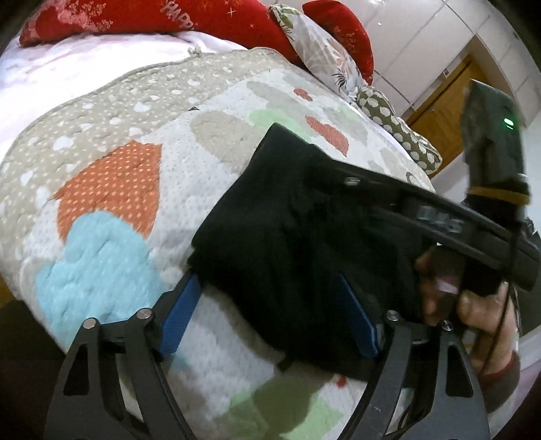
Next: depth of the spot at (380,84) minus depth of the spot at (225,337). Measure in cm.
Something like 140.4 cm.
Can you tell how far the spot at (146,105) is from the camera? Measure in cm.
It's roughly 16.2 cm from the lens.
dist the spot at (142,220) to the spot at (110,297)? Measure in cm.
4.8 cm or so.
